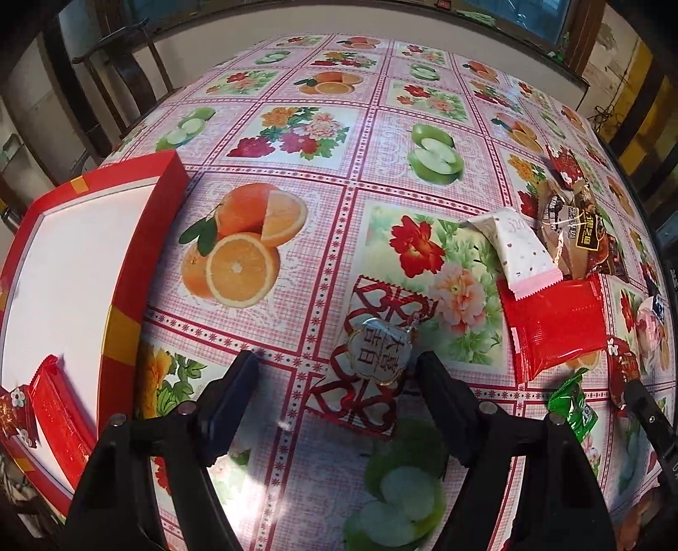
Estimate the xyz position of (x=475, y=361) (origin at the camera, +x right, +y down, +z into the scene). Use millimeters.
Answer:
(73, 41, 121)

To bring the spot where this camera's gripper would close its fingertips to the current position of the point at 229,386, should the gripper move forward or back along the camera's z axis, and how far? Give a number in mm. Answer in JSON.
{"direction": "back", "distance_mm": 45}

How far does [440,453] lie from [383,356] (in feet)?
0.199

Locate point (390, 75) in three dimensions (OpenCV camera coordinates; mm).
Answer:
(74, -290, 269)

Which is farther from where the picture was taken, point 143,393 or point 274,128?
point 274,128

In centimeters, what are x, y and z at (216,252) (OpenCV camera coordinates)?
(-7.3, -2.0, 14.5)

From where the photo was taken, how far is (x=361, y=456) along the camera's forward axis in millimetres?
102

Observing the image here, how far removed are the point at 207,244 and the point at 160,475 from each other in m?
0.142

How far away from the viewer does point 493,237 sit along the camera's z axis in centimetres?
14.0

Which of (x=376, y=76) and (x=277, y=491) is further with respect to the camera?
(x=376, y=76)

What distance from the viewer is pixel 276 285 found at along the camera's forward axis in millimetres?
137

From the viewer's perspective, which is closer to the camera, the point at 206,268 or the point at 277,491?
the point at 277,491

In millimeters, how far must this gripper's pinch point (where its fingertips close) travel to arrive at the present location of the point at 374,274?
46

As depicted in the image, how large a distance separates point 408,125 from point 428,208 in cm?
10.7

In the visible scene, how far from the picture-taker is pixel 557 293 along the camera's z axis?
0.399 ft

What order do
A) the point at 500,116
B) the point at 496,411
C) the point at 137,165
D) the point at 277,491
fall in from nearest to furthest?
1. the point at 496,411
2. the point at 277,491
3. the point at 137,165
4. the point at 500,116

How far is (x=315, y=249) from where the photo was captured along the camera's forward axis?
0.147m

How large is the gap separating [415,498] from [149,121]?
1.424 ft

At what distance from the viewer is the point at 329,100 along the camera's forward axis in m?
0.223

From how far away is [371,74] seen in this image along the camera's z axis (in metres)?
0.265

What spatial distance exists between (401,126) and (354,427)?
0.238 meters

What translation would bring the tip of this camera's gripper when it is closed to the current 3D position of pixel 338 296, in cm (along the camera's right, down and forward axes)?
(0.1, -2.9, 0.5)

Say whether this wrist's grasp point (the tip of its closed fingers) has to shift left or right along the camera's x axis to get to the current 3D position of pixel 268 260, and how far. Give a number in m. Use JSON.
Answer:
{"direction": "left", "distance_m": 0.039}

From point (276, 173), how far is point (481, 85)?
0.400 metres

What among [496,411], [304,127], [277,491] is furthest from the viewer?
[304,127]

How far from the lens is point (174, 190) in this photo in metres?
0.144

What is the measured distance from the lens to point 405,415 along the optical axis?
4.35 inches
